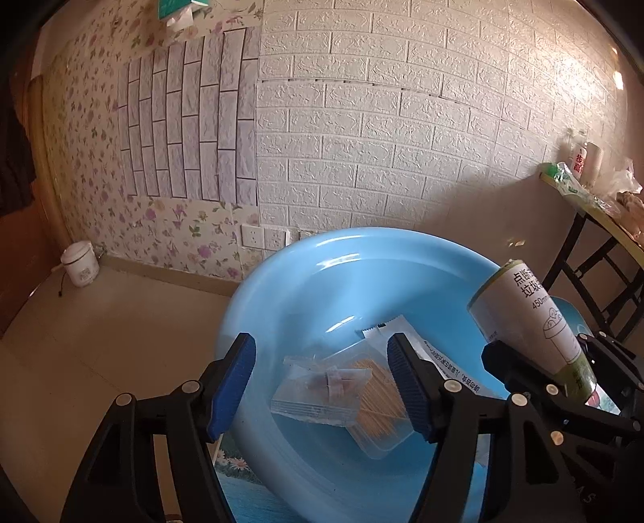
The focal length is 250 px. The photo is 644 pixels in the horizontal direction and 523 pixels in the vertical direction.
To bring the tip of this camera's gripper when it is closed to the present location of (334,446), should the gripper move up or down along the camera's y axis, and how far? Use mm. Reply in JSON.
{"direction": "down", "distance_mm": 89}

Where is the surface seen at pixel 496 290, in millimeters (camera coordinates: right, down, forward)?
(95, 10, 110)

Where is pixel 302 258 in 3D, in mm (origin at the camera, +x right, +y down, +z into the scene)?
(-15, -12, 203)

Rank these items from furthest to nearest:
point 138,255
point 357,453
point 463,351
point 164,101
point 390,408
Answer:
point 138,255, point 164,101, point 463,351, point 390,408, point 357,453

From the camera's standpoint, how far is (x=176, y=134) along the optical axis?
0.641 metres

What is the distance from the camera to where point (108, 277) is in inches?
42.74

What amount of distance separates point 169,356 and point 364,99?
113.2 cm

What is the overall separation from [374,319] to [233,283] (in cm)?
86.9

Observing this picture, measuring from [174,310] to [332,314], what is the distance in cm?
104.8

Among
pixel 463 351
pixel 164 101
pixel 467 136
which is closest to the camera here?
pixel 463 351

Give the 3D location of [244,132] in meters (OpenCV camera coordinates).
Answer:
(-0.228, -0.419, 0.626)

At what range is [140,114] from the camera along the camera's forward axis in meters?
0.592

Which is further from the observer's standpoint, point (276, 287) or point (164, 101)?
point (164, 101)

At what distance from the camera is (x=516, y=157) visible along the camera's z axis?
1.666 feet

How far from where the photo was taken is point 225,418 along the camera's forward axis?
0.073 metres

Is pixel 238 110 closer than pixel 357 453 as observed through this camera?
No

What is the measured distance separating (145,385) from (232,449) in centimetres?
91.4

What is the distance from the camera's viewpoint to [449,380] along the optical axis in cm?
7.4

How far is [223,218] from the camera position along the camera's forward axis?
82.5 cm

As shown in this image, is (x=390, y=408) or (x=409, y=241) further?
(x=409, y=241)

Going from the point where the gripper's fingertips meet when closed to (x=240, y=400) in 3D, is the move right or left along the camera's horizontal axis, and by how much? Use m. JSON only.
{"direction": "left", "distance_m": 0.034}

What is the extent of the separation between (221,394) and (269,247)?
0.820 metres

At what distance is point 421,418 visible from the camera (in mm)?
70

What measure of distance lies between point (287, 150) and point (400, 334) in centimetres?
67.4

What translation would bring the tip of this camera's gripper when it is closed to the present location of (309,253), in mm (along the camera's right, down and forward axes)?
(-10, -51, 76)

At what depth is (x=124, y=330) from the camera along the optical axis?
88.1 cm

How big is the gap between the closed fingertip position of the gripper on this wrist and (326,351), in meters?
0.096
